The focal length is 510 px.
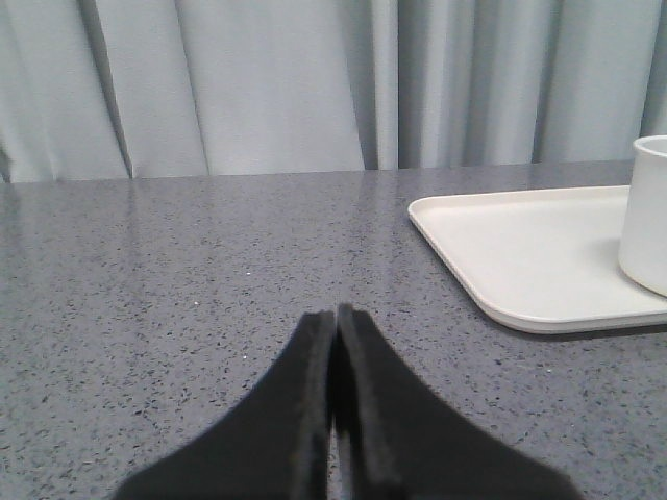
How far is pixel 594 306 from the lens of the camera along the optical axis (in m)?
0.306

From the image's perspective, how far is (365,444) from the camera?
71 millimetres

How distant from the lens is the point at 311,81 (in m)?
0.573

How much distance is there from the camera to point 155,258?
0.387m

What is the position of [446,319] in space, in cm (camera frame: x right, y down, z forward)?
(6.5, 5.4, 29.7)

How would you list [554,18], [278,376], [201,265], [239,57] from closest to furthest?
[278,376] < [201,265] < [239,57] < [554,18]

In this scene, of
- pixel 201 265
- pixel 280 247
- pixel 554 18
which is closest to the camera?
pixel 201 265

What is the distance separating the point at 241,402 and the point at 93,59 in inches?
22.17

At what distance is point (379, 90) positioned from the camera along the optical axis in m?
0.582

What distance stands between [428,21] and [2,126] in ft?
1.571

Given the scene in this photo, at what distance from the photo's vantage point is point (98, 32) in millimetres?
535

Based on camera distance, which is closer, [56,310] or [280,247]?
[56,310]

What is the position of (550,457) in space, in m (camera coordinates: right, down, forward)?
(0.085, 0.091, 0.202)

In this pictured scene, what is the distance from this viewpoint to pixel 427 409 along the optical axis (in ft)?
0.246

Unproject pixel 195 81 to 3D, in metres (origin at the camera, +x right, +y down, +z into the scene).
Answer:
(-0.152, -0.158, 0.560)

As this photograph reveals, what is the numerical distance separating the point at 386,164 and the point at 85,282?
374mm

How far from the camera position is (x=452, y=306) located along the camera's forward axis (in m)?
0.311

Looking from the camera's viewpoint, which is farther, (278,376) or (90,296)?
(90,296)

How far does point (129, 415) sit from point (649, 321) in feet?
0.884

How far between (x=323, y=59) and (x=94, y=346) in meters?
0.397

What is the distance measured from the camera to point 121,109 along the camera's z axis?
0.559m

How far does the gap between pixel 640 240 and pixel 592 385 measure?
122 mm
